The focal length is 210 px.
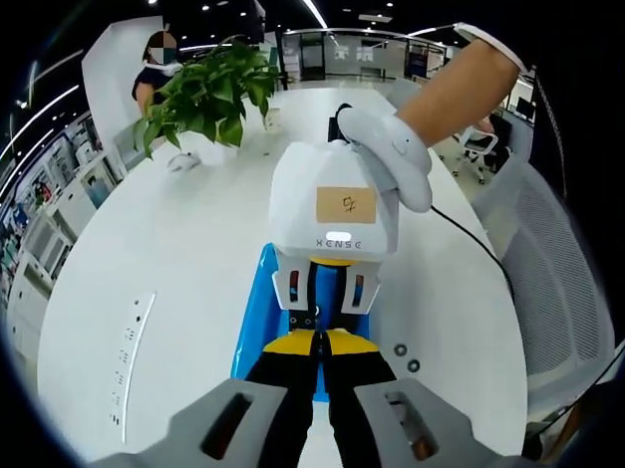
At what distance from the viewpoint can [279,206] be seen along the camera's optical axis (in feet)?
0.322

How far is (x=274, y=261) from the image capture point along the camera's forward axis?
0.849 feet

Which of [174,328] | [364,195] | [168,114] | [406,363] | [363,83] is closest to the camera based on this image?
[364,195]

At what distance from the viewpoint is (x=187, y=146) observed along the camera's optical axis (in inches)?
19.21

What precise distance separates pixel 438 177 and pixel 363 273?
1.318ft

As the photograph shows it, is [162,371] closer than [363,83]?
Yes

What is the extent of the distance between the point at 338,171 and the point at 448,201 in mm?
380

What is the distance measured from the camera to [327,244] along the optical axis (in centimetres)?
9.0

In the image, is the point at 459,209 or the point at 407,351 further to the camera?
the point at 459,209

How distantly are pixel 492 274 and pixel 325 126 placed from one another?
0.643 meters

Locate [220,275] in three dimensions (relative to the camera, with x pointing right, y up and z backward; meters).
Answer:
(-0.134, -0.060, -0.284)

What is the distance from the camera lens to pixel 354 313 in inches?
6.34

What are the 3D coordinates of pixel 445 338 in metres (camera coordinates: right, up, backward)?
(0.162, -0.128, -0.197)

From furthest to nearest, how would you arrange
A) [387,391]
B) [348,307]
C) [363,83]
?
1. [363,83]
2. [348,307]
3. [387,391]

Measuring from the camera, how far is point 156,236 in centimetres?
35.1

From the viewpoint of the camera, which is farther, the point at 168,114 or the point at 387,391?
the point at 168,114

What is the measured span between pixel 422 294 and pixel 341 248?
0.215 meters

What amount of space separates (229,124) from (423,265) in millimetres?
466

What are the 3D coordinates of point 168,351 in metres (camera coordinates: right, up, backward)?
(-0.194, -0.157, -0.201)

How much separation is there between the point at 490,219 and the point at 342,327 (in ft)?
1.255

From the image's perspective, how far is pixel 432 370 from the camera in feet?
0.569

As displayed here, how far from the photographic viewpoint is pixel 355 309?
0.160m

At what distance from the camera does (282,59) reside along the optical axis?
118.6 centimetres
